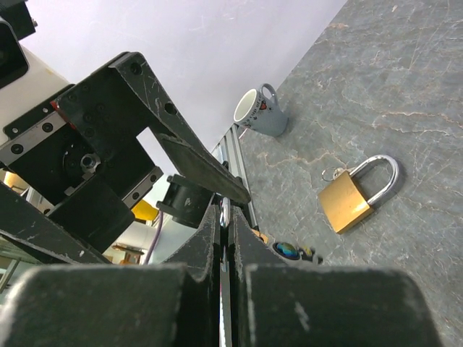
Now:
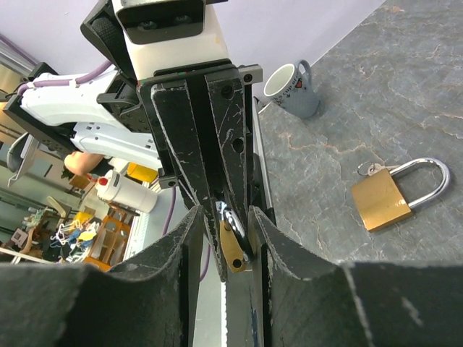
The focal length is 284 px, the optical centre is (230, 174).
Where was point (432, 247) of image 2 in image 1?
[393, 239]
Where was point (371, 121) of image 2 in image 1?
[331, 129]
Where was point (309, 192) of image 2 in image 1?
[286, 205]
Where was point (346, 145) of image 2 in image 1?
[314, 155]
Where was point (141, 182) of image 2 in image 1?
[145, 221]
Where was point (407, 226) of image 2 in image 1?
[371, 222]
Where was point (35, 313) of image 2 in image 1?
on the gripper
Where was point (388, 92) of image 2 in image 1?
[343, 100]
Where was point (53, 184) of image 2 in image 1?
hidden
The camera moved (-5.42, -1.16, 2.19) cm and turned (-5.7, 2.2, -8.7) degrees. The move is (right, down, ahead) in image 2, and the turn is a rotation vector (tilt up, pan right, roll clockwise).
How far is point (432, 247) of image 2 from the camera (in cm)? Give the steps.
In image 1: (393, 239)
Lens distortion: small
With the camera's turn undone = (393, 239) rotated by (5.7, -2.2, 8.7) degrees = (367, 231)
Disparity in x = 367 - 432 = -65 px
Pixels from centre = 367 - 230 = 137 px
Depth = (focal length * move right - pixels from centre * move ahead) / disparity = (284 * (-5.42) - 137 * 2.19) / (-65) = (-1539.28 - 300.03) / (-65) = -1839.31 / (-65) = 28.3 cm
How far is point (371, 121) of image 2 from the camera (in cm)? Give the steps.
In image 1: (331, 129)
Lens distortion: small
With the camera's turn undone = (331, 129) rotated by (5.7, -2.2, 8.7) degrees = (328, 116)
Disparity in x = 328 - 371 = -43 px
Pixels from centre = 328 - 230 = 98 px
Depth = (focal length * move right - pixels from centre * move ahead) / disparity = (284 * (-5.42) - 98 * 2.19) / (-43) = (-1539.28 - 214.62) / (-43) = -1753.9 / (-43) = 40.8 cm
